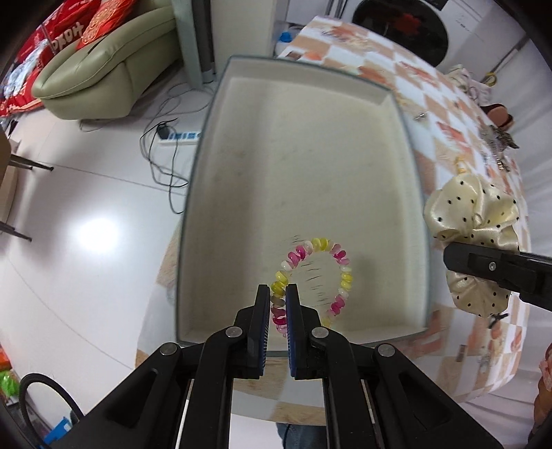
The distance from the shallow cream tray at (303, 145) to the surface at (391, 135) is 113 mm.
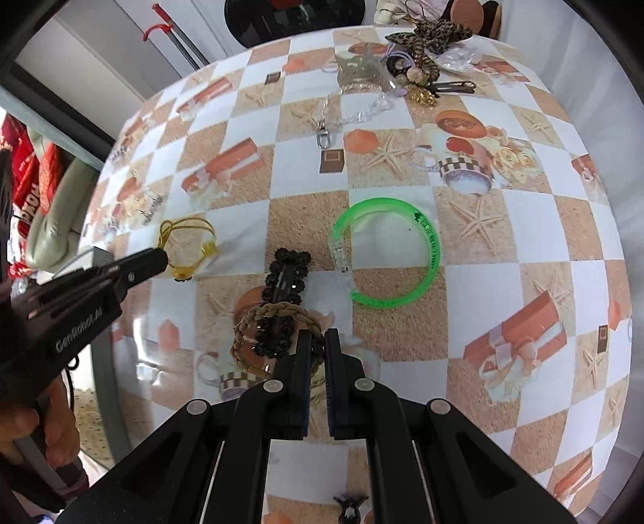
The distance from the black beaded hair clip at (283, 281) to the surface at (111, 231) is 290 mm.
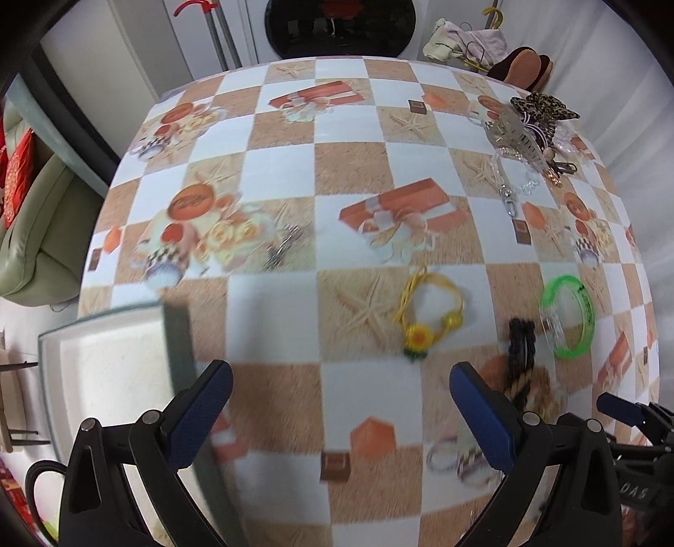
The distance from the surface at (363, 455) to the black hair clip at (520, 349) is 136 mm.
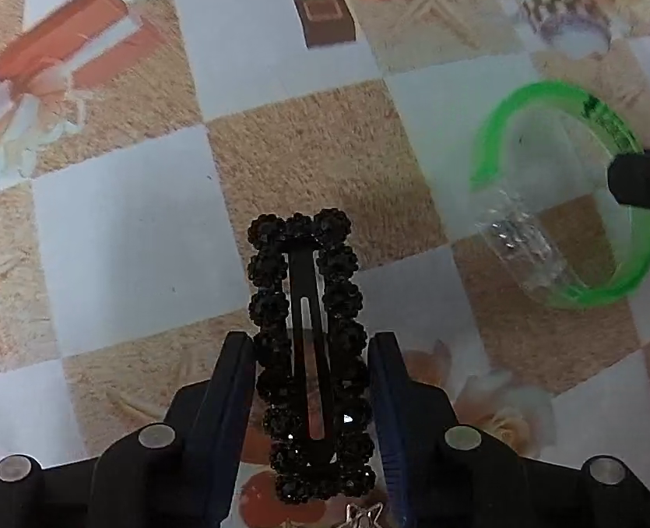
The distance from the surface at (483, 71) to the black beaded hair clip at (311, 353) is 126 mm.
